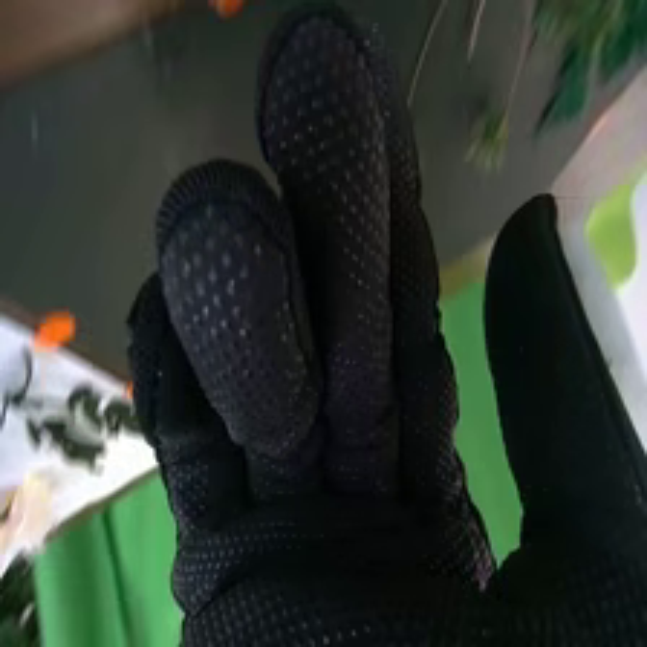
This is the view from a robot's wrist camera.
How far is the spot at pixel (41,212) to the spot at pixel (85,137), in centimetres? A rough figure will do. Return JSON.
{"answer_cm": 3}
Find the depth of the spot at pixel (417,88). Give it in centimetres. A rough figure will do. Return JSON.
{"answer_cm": 16}
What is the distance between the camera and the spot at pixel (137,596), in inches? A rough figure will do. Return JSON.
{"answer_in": 45}
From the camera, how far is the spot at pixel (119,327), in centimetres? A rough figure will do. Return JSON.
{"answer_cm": 18}
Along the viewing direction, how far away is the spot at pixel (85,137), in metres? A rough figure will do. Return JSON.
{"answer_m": 0.11}
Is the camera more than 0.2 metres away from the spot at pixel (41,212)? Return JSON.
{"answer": false}
